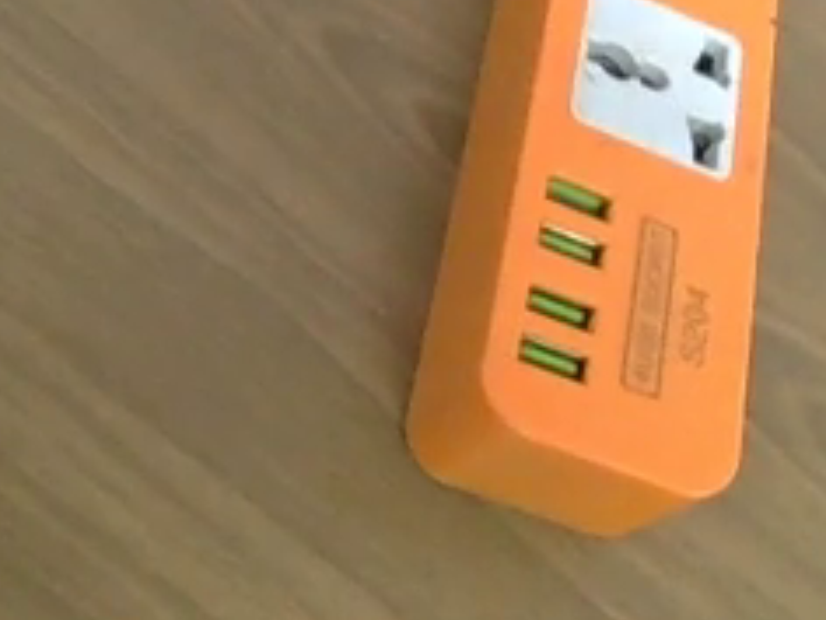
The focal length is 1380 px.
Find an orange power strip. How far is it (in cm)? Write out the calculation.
Position in the image: (607, 145)
Opposite edges: (474, 114), (762, 174)
Apparent size = √((762 − 474)² + (174 − 114)²) = 294 px
Actual size ≈ 5.5 cm
Distance from the camera = focal length × actual size ÷ apparent size = 1380 × 5.5 ÷ 294 = 25.8 cm
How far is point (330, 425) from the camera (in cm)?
24.3
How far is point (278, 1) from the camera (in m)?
0.276
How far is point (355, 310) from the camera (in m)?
0.253
